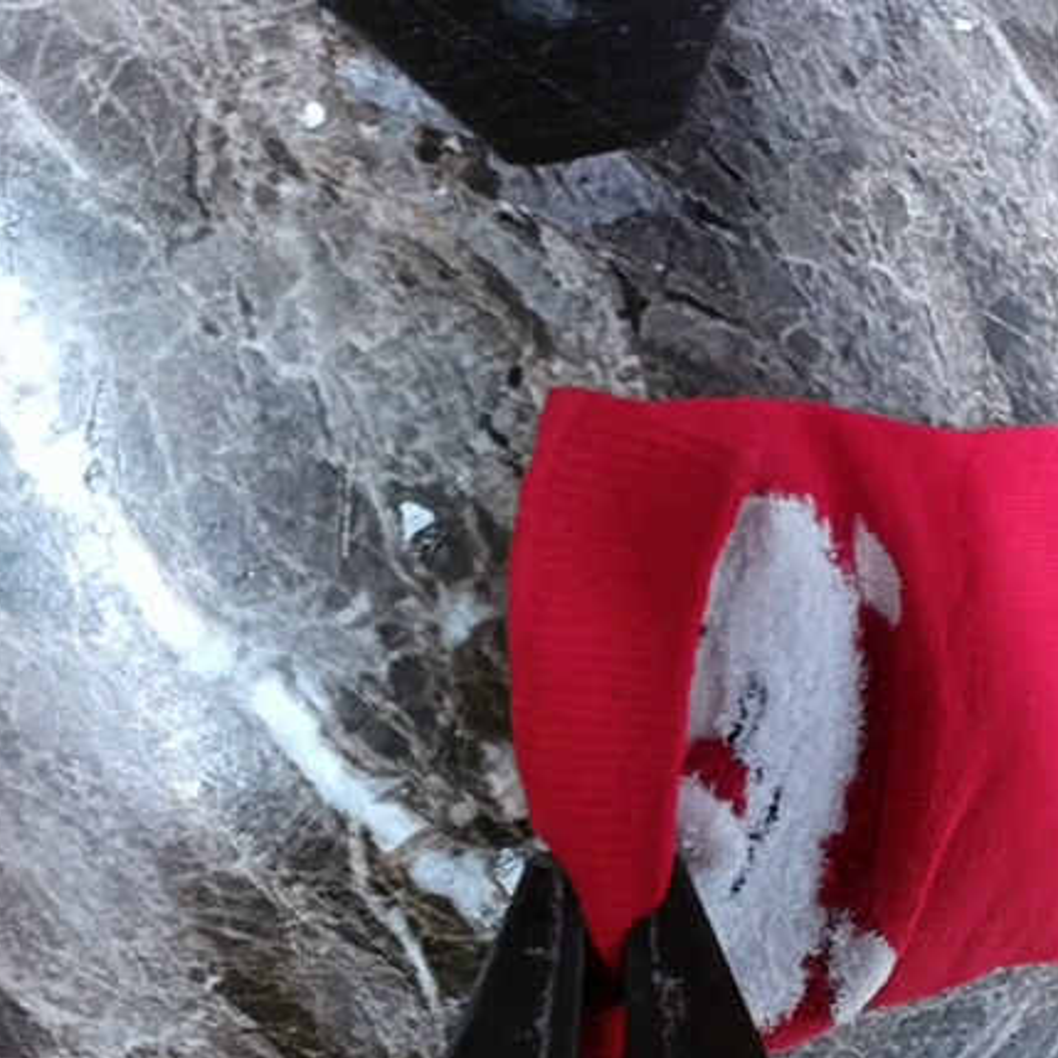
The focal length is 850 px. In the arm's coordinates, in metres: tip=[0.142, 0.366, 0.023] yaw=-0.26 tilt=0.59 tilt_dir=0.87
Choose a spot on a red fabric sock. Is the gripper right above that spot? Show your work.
Red fabric sock: pixel (965, 704)
Where the gripper would land: (598, 894)
Offset right in the picture ~ 0.049 m
Offset up in the picture ~ 0.014 m
Picture right, in the arm's axes = (cos(yaw), sin(yaw)) = (cos(-0.26), sin(-0.26)) = (0.966, -0.257)
Picture up, in the arm's axes = (-sin(yaw), cos(yaw)) = (0.257, 0.966)
Move = offset right * picture right + offset up * picture up = 0.049 * (0.966, -0.257) + 0.014 * (0.257, 0.966) = (0.051, 0.001) m
Target = tip + move = (0.142, 0.366) + (0.051, 0.001) = (0.193, 0.367) m
Length of the move = sqrt(0.051**2 + 0.001**2) = 0.051 m
Lined up (within 0.02 m)? 0.051 >= 0.02, so no
